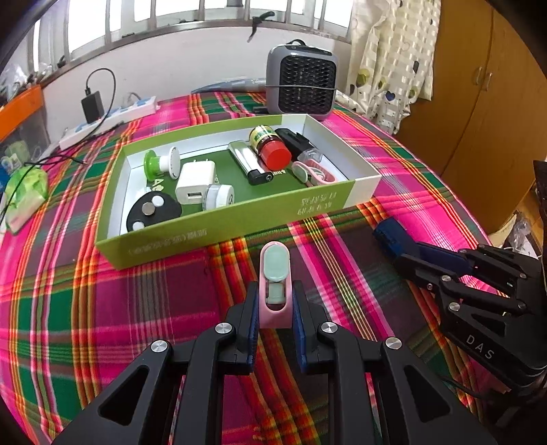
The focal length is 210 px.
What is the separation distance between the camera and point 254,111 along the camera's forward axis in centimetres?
32.1

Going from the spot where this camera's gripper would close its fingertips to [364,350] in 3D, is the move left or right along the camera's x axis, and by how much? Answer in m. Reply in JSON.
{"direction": "right", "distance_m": 0.035}

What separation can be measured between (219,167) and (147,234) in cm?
11.9

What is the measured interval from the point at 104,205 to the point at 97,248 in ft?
0.14

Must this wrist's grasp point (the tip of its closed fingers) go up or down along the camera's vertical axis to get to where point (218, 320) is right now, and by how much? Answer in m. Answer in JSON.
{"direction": "down", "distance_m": 0.019}

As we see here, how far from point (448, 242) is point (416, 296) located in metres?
0.10

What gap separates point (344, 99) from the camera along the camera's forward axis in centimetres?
46.8

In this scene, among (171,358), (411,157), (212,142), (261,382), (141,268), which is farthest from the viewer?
(411,157)

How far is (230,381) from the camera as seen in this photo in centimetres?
9.6

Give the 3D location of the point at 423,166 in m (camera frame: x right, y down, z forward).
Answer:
(0.249, -0.109, 0.271)

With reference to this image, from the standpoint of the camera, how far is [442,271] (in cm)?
10.5

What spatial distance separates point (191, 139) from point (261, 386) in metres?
0.24

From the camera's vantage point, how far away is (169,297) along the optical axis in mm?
124

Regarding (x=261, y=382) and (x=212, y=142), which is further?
(x=212, y=142)

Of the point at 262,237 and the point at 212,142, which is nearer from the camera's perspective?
the point at 262,237

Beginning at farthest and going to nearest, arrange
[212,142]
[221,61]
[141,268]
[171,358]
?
[221,61]
[212,142]
[141,268]
[171,358]

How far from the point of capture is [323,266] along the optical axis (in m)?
0.15

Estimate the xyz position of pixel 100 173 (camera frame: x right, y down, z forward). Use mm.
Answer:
(-227, -78, 201)

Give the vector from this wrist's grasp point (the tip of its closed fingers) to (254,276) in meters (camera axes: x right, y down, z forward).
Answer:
(-0.012, -0.005, 0.010)

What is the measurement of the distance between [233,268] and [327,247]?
7.3 cm

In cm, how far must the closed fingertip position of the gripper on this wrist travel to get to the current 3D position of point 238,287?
2.2

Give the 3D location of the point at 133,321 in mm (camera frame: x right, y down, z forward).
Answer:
(-93, 59, 109)

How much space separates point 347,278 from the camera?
5.68 inches

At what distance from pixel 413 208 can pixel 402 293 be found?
0.376 feet

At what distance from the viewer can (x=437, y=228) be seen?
0.611 ft

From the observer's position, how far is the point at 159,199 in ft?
0.48

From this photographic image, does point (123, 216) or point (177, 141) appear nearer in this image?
point (123, 216)
